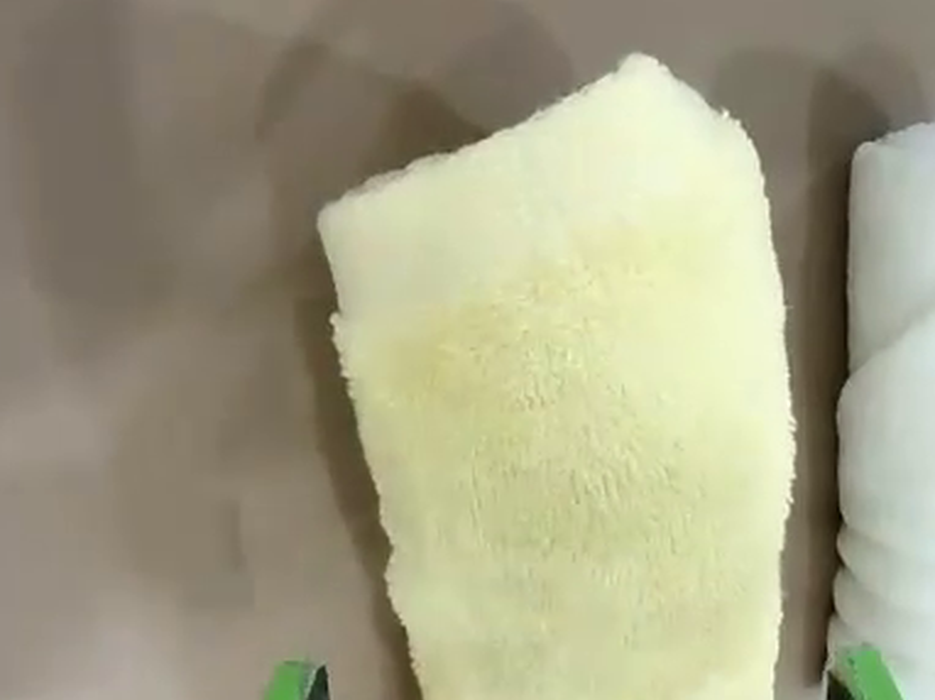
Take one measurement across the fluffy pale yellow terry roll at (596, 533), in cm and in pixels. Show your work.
Actual size ≈ 7.5 cm
Opposite edges: (390, 567), (786, 503)
Size in pixels = √((786 − 390)² + (567 − 503)²) = 401 px
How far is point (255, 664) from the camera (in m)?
0.174
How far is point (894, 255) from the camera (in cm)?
24.5
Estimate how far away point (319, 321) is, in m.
0.170
